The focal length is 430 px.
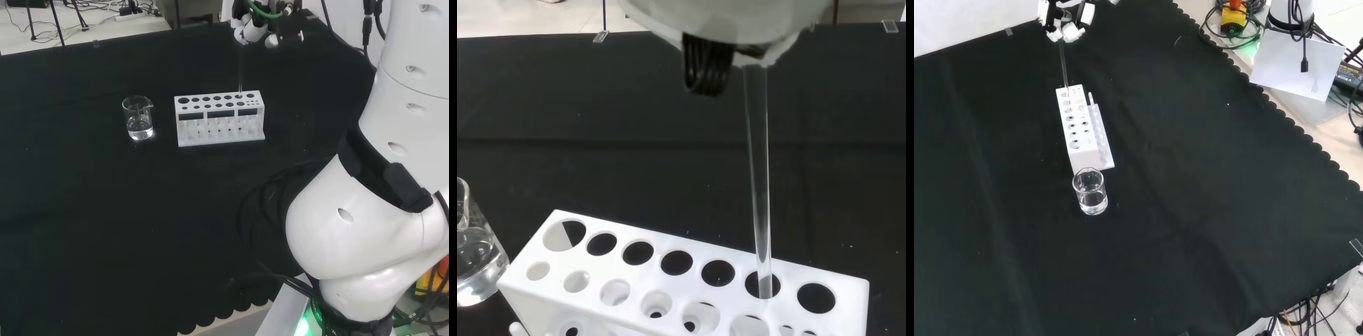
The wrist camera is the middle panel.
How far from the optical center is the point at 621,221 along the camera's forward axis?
438 millimetres

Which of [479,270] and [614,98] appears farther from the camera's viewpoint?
[614,98]

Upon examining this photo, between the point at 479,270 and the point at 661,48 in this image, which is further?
the point at 661,48

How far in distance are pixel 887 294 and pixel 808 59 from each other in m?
0.41

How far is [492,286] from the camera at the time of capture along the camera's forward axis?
38.0cm

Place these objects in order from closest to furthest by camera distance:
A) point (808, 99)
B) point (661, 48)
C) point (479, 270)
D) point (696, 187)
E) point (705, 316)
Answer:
point (705, 316), point (479, 270), point (696, 187), point (808, 99), point (661, 48)

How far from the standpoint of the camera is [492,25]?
9.600 ft

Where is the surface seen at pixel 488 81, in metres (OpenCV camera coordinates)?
(-0.314, -0.141, 0.698)

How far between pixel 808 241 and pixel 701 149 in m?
0.17

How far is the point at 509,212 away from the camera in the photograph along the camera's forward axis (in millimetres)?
464

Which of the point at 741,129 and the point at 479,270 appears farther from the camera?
the point at 741,129

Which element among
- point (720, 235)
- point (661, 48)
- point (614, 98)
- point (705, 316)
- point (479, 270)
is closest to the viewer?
point (705, 316)

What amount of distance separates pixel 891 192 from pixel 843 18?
1735 mm

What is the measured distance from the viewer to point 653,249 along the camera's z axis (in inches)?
11.72

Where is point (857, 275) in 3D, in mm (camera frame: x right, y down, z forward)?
(148, 91, 367)

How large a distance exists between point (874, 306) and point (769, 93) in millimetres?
331

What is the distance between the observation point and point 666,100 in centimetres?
60.5

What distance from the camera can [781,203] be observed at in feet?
1.43

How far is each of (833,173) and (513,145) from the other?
394 millimetres

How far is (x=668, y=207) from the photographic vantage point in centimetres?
44.7

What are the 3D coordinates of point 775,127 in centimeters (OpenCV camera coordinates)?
(11.4, -5.2, 53.6)

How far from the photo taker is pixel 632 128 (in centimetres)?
56.1

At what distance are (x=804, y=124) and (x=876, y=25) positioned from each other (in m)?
0.32
